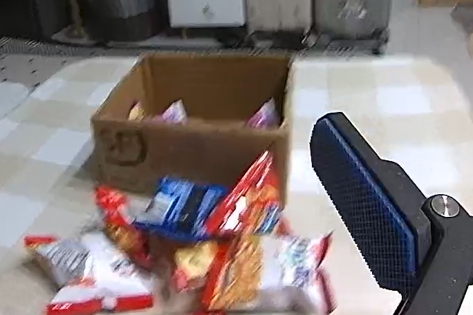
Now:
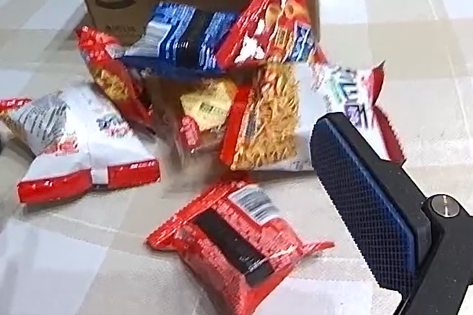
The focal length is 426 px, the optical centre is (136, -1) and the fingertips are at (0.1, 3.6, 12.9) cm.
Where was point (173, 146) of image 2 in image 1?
[165, 284]
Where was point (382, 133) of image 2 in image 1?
[321, 290]
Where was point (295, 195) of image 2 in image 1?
out of view
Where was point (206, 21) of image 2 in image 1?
[200, 198]
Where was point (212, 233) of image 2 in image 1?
out of view
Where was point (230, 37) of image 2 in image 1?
[217, 212]
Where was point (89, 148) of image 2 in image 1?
[104, 284]
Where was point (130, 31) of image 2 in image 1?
[132, 185]
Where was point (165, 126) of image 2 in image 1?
[160, 268]
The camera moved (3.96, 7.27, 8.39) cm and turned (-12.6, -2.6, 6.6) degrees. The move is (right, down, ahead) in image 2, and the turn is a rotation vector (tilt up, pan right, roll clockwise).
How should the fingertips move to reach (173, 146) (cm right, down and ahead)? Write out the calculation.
In image 1: (165, 284)
Lens distortion: too large to triangulate
Estimated depth ≈ 27.0 cm
Right of the camera ≈ 2.4 cm
Down from the camera ≈ 9.8 cm
Offset = (right, down, depth) - fingertips = (2.4, 9.8, 27.0) - (0.1, 3.6, 12.9) = (2.3, 6.2, 14.1) cm
Between the fingers? no
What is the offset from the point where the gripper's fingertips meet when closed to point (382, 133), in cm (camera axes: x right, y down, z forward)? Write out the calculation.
In image 1: (321, 290)
Lens distortion: too large to triangulate
Estimated depth ≈ 20.2 cm
Right of the camera ≈ 13.8 cm
Down from the camera ≈ 7.6 cm
Offset = (right, down, depth) - fingertips = (13.8, 7.6, 20.2) - (0.1, 3.6, 12.9) = (13.7, 4.0, 7.3) cm
Between the fingers? no
